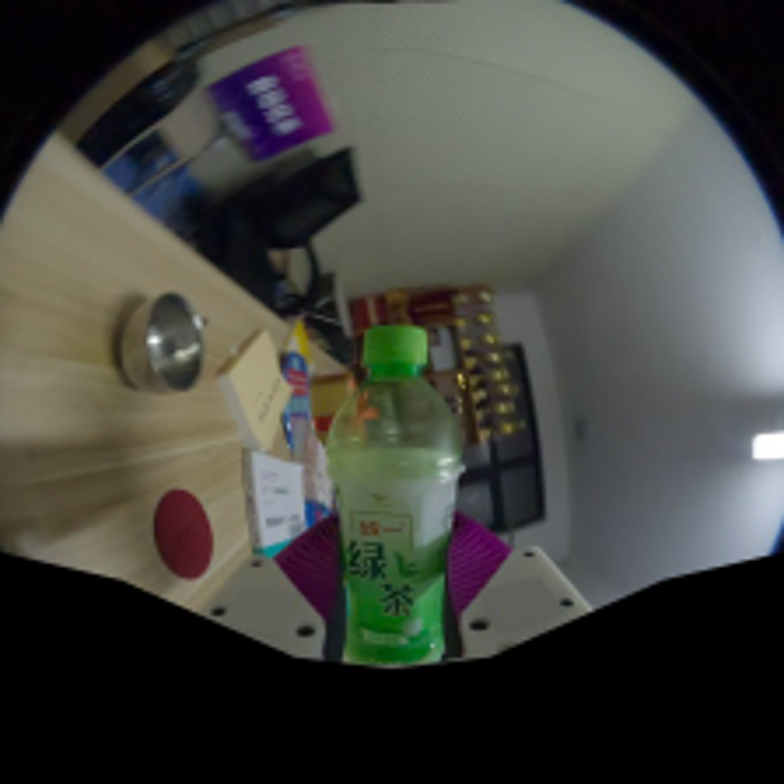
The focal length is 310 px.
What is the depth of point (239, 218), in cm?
97.0
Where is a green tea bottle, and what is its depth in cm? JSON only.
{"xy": [393, 491], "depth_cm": 9.7}
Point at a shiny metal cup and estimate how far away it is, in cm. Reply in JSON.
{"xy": [162, 337], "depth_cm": 20.1}
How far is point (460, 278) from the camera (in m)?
3.008
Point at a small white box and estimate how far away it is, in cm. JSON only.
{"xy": [278, 484], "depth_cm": 44.8}
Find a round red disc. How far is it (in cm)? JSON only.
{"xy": [183, 533], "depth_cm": 21.4}
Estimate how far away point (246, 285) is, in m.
1.034
